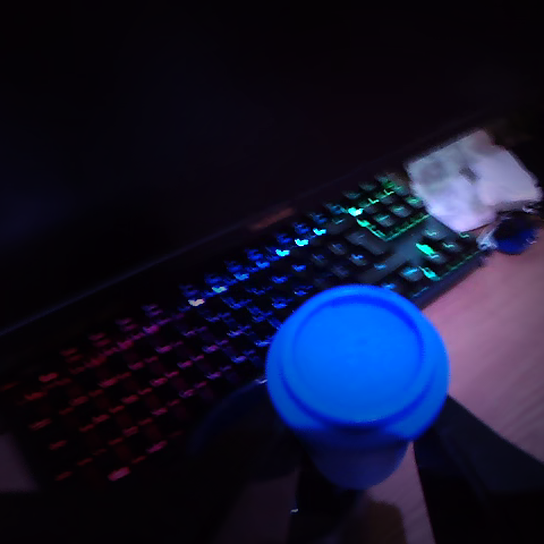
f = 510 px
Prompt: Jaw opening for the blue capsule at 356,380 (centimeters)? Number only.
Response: 3.4

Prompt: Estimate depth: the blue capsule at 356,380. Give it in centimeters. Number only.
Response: 9.6

